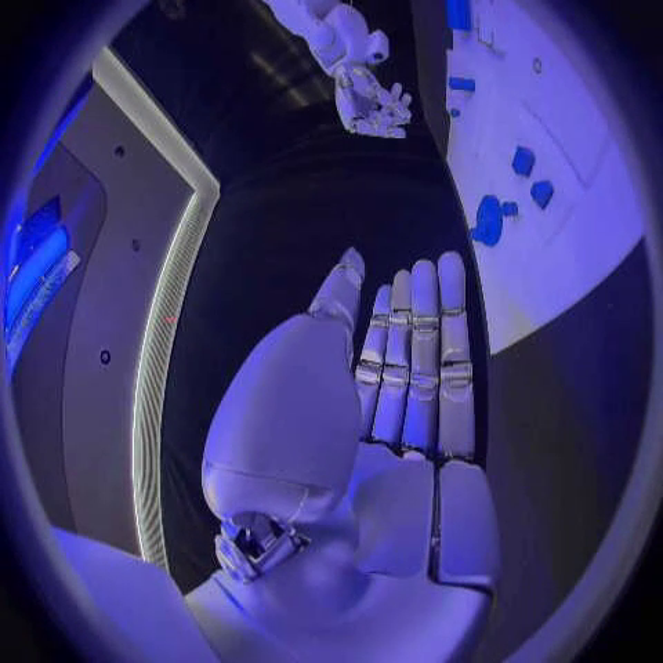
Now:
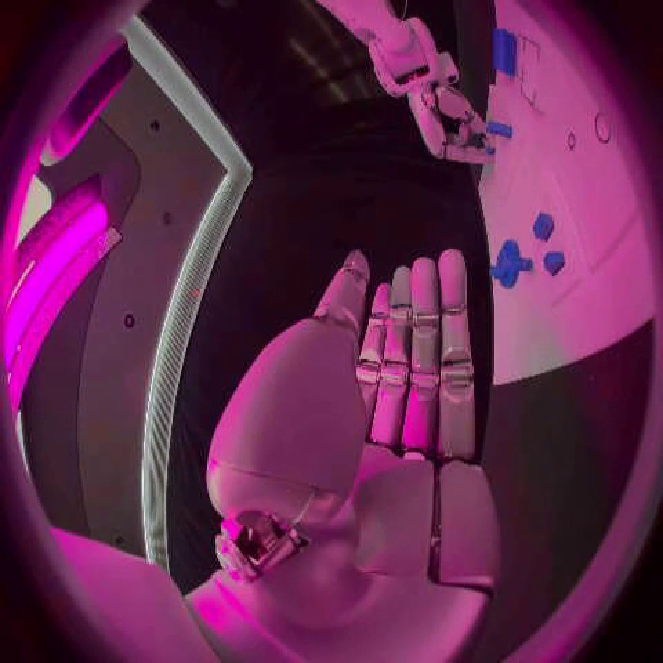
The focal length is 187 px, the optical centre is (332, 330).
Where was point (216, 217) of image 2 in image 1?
[186, 239]
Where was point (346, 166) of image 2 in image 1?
[312, 168]
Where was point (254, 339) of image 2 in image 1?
[232, 356]
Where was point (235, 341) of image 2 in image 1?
[213, 363]
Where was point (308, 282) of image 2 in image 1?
[282, 288]
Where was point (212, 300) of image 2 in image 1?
[187, 324]
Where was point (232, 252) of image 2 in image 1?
[204, 272]
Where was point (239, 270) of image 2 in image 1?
[212, 288]
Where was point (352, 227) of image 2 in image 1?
[323, 226]
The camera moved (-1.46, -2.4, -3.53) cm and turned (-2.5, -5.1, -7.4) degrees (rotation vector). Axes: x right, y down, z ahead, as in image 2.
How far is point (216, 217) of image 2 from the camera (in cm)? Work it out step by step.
Same point in image 1: (186, 239)
Lens distortion: too large to triangulate
Estimated depth ≈ 116.9 cm
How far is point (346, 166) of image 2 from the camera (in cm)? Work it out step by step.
Same point in image 1: (312, 168)
Lens distortion: too large to triangulate
Estimated depth ≈ 90.4 cm
